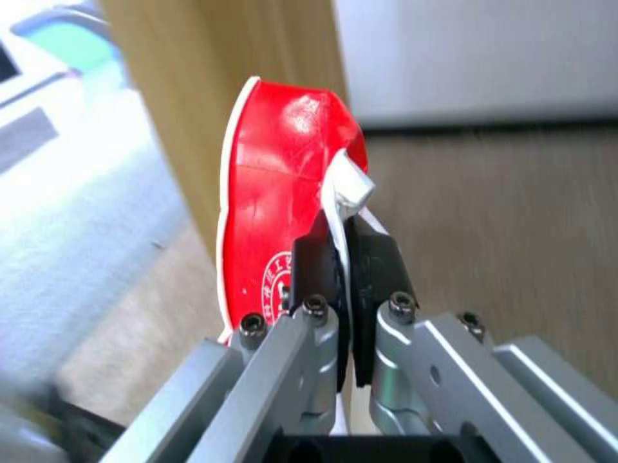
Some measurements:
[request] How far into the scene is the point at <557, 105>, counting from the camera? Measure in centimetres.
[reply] 69.2cm
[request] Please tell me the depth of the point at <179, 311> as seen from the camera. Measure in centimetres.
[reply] 73.3cm
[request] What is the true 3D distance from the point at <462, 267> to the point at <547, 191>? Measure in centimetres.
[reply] 22.9cm
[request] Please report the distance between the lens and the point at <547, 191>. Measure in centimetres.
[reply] 62.0cm
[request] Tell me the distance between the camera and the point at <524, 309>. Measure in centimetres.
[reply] 48.9cm
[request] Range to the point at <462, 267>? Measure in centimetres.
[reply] 57.3cm
